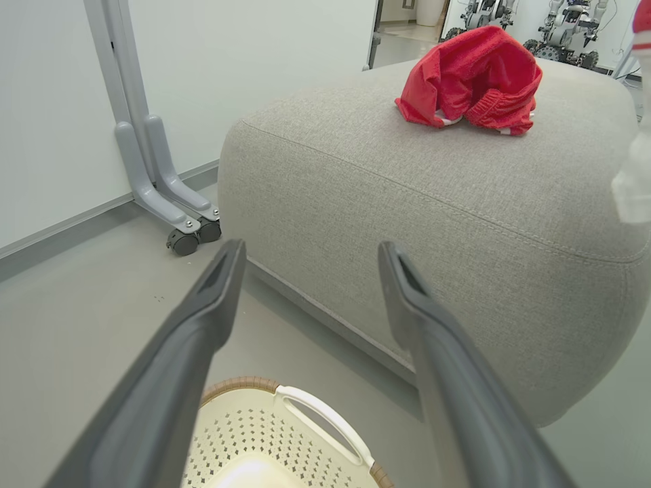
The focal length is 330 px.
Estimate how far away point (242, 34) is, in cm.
80.7
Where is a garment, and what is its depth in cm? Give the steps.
Location: (474, 78)
Edge pixels: (412, 71), (539, 84)
Apparent span = sqrt((539 - 412)**2 + (84 - 71)**2) = 128 px
Real span ~ 14.3 cm
Depth = focal length * real span / apparent span = 330 * 14.3 / 128 = 36.9 cm
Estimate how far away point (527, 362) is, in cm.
31.0
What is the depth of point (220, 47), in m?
0.77
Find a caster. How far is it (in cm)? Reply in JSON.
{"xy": [182, 242], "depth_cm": 68.6}
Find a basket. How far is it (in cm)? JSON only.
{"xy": [260, 448], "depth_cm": 41.3}
